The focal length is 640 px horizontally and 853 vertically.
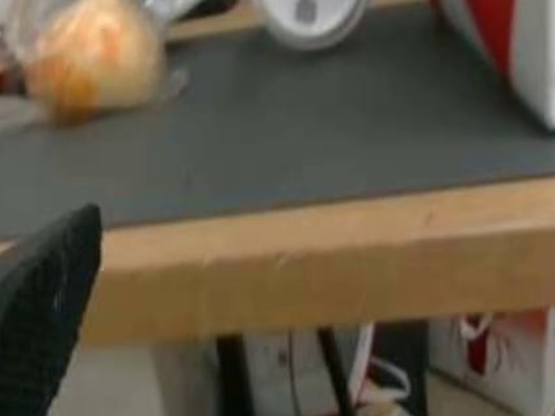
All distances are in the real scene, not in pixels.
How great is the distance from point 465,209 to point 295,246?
72mm

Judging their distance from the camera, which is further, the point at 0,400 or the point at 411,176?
the point at 411,176

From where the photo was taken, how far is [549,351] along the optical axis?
4.169 ft

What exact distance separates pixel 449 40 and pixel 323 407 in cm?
96.0

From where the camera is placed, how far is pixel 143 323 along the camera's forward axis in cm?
29.8

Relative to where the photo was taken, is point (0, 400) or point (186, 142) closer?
point (0, 400)

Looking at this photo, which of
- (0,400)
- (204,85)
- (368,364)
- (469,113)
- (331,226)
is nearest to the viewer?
(0,400)

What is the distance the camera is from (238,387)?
134.1cm

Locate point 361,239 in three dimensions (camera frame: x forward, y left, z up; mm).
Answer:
(265, -35, -10)

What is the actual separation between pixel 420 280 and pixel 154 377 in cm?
87.7

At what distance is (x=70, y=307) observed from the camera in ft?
0.368

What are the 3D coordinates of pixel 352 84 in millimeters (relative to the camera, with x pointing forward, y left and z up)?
(416, -49, 61)

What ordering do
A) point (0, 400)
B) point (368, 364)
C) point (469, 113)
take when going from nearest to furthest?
1. point (0, 400)
2. point (469, 113)
3. point (368, 364)

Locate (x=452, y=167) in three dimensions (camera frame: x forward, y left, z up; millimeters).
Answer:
(294, -82, 14)

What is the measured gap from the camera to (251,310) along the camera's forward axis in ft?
0.931

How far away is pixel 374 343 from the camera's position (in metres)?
1.419

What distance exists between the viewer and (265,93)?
1.400ft

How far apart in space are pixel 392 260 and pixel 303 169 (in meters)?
0.074

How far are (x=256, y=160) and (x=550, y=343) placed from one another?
1.110m

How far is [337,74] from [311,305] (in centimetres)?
19.6

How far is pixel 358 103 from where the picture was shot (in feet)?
1.268

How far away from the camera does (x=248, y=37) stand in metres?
0.569
